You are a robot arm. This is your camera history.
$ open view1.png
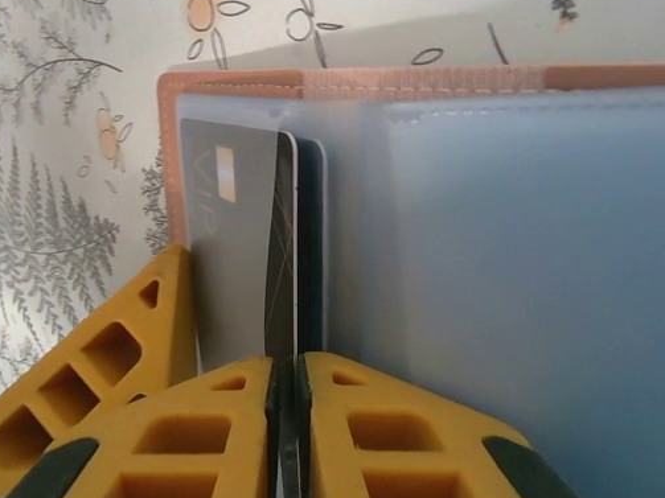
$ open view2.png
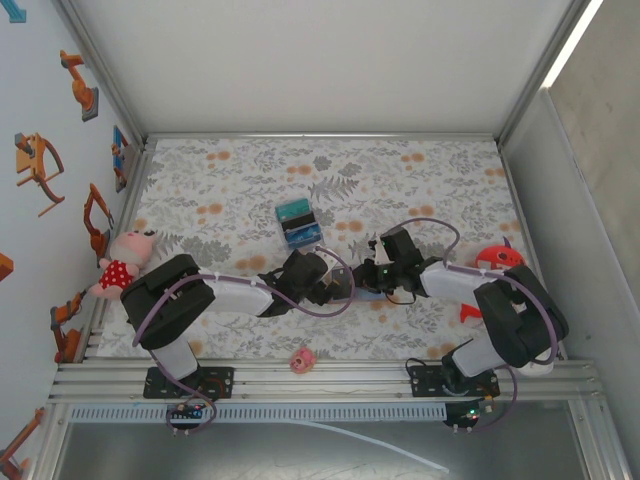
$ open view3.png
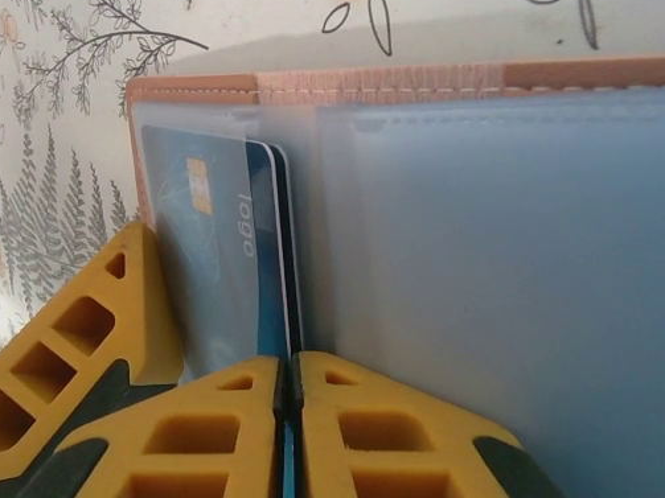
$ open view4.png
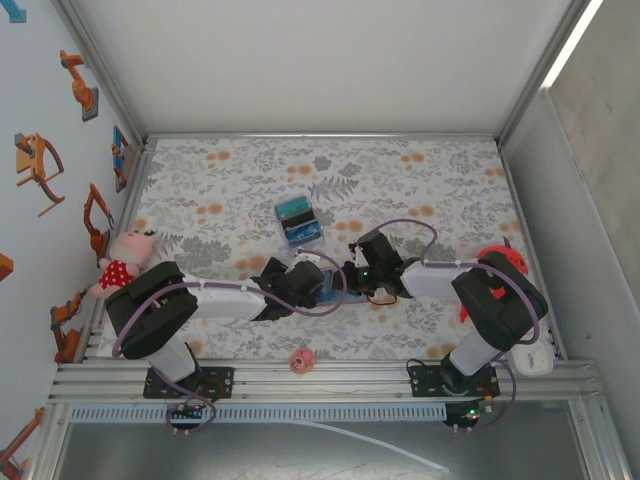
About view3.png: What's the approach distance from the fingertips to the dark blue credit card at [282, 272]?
Approx. 7 mm.
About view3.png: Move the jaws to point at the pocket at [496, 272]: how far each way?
Move 27 mm right and 32 mm up to align with the pocket at [496, 272].
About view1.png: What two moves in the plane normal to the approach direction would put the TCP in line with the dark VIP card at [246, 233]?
Go 9 mm left and 14 mm up.
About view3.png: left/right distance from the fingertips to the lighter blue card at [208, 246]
17 mm left.
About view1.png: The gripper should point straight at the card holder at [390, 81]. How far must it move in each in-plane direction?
It needs 18 mm right and 49 mm up.
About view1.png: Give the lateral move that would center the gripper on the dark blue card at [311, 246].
I'd say 4 mm right.
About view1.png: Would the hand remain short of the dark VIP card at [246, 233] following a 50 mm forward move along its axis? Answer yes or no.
no
